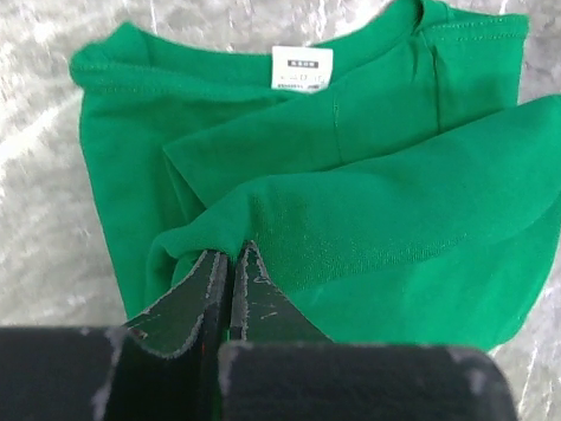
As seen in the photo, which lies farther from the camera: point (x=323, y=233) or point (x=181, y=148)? point (x=181, y=148)
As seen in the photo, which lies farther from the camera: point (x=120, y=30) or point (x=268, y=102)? point (x=268, y=102)
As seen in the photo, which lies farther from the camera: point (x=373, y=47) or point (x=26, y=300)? point (x=373, y=47)
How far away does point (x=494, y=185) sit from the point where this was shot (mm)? approximately 186 mm
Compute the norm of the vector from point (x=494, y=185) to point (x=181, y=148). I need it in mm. approximately 130 mm
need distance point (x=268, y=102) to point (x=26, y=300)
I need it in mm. approximately 139 mm
